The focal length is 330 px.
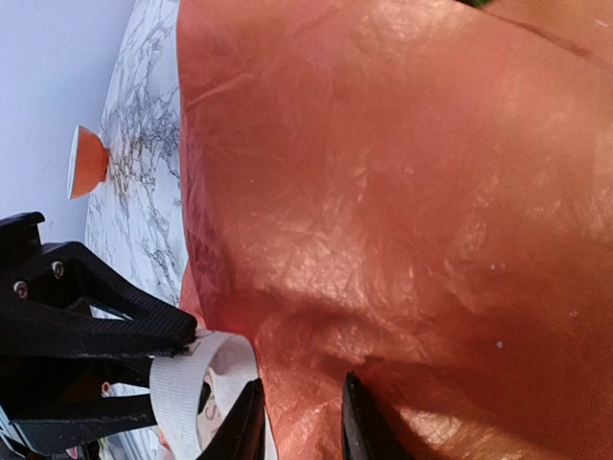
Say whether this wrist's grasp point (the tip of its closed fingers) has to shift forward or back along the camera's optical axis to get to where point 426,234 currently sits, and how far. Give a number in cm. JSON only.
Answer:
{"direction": "back", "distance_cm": 2.0}

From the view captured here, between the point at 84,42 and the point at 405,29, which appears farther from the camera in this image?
the point at 84,42

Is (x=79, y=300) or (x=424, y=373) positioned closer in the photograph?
(x=424, y=373)

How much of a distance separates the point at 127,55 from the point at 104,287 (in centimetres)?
48.5

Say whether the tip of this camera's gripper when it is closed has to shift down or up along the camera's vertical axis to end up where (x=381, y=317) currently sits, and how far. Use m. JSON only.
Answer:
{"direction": "up", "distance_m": 0.029}

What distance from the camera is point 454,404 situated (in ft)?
0.215

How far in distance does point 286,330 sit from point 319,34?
0.094 meters

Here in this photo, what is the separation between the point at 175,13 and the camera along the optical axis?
0.916ft

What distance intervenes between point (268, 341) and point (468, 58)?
0.336ft

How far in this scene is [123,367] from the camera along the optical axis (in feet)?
0.394

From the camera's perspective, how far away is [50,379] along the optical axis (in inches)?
3.73

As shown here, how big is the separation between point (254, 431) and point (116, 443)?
638 mm

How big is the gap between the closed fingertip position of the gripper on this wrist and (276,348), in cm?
1.8

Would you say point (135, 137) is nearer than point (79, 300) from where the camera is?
No

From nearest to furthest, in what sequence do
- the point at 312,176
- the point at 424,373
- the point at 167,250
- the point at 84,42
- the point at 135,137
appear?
the point at 424,373 < the point at 312,176 < the point at 167,250 < the point at 135,137 < the point at 84,42

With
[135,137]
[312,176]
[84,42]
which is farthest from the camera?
[84,42]

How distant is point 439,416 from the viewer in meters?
0.068

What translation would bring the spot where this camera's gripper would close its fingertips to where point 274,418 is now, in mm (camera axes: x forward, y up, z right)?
(15, -19, -10)

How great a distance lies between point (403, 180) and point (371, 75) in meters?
0.031

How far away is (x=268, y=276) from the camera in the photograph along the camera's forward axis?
4.10 inches

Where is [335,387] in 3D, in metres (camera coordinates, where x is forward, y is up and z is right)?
(0.093, -0.049, 0.011)

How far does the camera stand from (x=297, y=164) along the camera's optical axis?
9.8 centimetres

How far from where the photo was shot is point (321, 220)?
0.093 m

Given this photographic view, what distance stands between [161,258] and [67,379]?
15.2cm

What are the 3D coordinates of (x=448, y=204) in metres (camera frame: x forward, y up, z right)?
(0.070, 0.005, 0.034)

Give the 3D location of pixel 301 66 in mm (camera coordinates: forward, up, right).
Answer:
(98, 51, 1)

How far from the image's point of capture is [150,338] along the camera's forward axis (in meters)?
0.086
